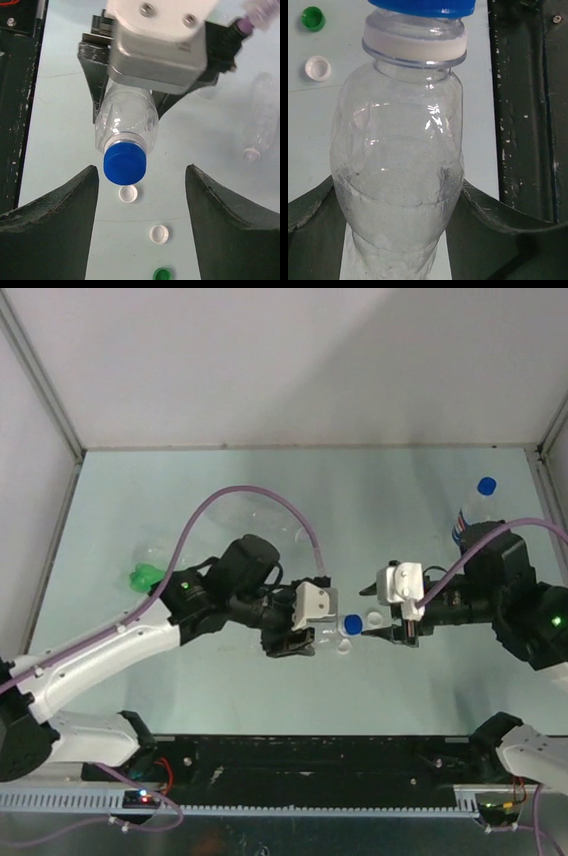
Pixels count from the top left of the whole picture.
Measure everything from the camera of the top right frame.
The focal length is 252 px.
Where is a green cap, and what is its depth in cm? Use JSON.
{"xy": [312, 17], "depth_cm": 33.6}
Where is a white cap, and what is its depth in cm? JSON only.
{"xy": [318, 67], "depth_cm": 33.1}
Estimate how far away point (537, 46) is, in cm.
31.7
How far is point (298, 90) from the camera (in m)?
0.336
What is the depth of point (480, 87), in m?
0.322
